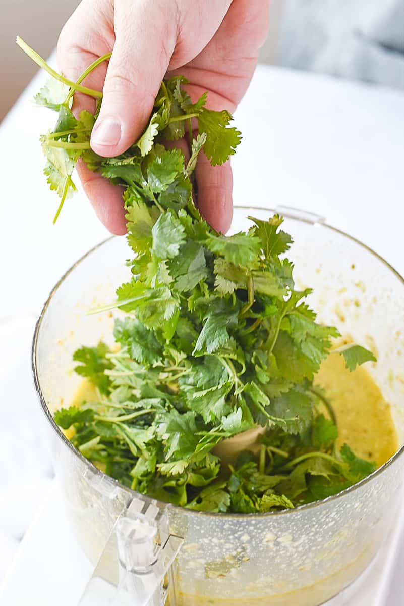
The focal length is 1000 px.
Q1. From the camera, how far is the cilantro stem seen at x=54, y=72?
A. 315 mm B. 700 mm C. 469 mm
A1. C. 469 mm

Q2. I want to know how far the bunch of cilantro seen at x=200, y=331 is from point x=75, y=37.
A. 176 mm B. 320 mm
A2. A. 176 mm

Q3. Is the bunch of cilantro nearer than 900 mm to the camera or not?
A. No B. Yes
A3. B. Yes

